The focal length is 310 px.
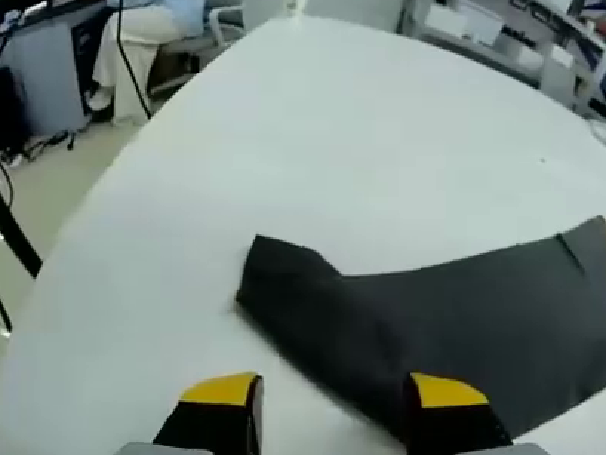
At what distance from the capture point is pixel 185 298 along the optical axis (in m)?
0.147

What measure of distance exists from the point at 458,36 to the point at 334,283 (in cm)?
206.3

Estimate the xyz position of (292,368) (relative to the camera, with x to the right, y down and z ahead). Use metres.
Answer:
(-0.006, 0.063, 0.131)

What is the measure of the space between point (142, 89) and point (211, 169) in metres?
1.689

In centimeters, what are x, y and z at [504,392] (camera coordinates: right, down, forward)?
(10.6, 8.8, 12.5)

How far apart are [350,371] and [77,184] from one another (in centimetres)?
162.9

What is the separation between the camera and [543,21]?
64.85 inches

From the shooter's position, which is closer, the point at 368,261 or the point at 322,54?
the point at 368,261

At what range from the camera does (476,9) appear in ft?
4.929

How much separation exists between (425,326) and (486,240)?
0.323ft

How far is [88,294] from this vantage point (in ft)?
0.450

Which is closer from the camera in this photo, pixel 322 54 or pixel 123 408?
pixel 123 408

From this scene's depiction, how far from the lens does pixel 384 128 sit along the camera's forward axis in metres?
0.294

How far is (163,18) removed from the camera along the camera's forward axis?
1.206m

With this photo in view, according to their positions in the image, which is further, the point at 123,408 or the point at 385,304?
the point at 385,304

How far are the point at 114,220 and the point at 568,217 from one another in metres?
0.414

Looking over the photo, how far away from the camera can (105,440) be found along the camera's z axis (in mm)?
91

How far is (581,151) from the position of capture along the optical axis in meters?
0.442

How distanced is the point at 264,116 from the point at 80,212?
0.179 metres

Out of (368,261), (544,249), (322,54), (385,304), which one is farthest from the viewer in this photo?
(322,54)

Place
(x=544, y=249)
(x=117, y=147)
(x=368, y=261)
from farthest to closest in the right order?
(x=117, y=147), (x=544, y=249), (x=368, y=261)

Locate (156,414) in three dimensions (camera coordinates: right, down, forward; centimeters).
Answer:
(-6.4, 7.8, 10.6)

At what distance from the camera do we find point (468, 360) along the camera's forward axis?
138 mm
